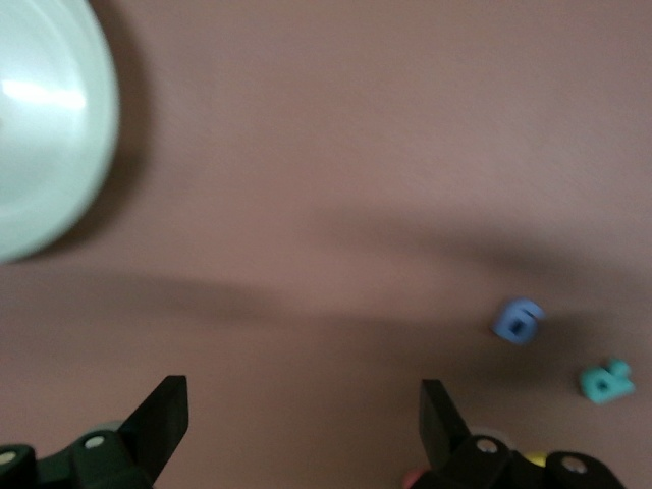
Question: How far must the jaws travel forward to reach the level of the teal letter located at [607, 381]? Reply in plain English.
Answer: To be level with the teal letter located at [607, 381], the gripper must still advance 132 millimeters.

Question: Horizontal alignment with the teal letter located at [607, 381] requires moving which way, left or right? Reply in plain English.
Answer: To bring the tool in line with the teal letter located at [607, 381], nudge it right.

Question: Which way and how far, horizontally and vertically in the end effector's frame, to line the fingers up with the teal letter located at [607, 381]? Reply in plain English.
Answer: The alignment correction needed for the teal letter located at [607, 381] in the tool frame is 224 millimeters right and 51 millimeters down.

